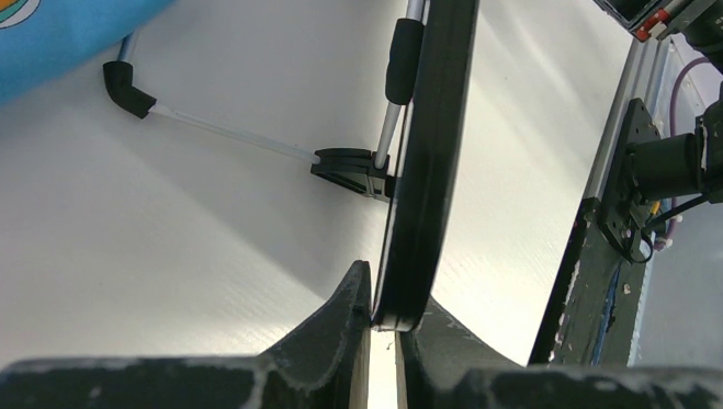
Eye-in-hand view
From the lens, pixel column 104, row 101 is about 20.5 cm away.
From the viewpoint of this photo, pixel column 247, row 349 is 22.5 cm away.
The distance between the lens and pixel column 459, row 336 is 8.6 cm.
Relative to the camera, pixel column 496, row 214 sits at a depth of 35.5 cm.
Pixel column 420, row 291 appears at a camera distance of 7.5 cm.
The depth of pixel column 555, row 188 is 41.1 cm.
